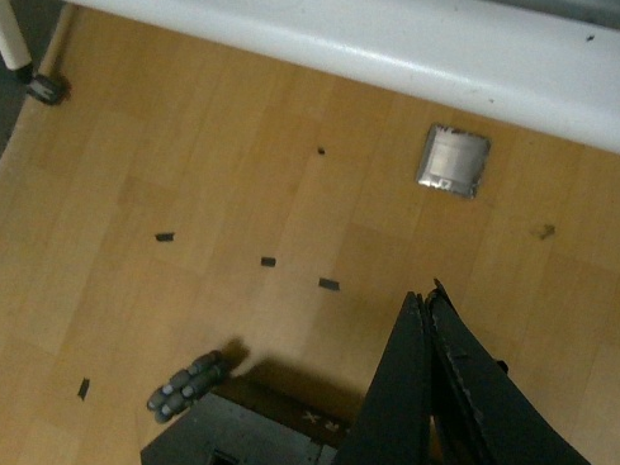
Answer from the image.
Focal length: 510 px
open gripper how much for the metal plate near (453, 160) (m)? About 0.113 m across.
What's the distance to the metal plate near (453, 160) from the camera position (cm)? 93.1 cm, roughly.
